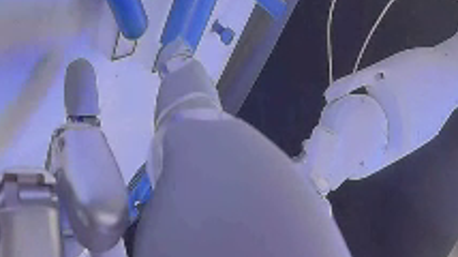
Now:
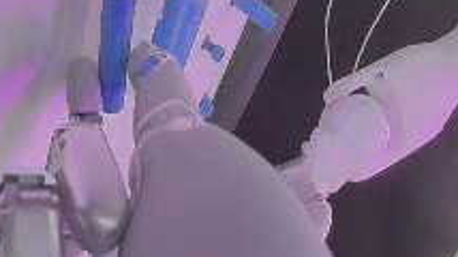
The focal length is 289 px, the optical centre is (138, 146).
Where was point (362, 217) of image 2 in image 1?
[358, 218]
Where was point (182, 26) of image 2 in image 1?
out of view
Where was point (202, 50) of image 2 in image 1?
[212, 32]
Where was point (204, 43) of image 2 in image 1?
[214, 25]
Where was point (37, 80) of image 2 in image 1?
[58, 35]
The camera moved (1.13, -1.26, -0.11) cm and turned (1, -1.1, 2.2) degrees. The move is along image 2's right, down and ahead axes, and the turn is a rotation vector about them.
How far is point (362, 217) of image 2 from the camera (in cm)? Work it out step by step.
In image 1: (358, 218)
Lens distortion: too large to triangulate
Estimated depth: about 77.5 cm
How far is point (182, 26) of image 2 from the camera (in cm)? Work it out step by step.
In image 1: out of view, so can't triangulate
Estimated depth: about 15.4 cm
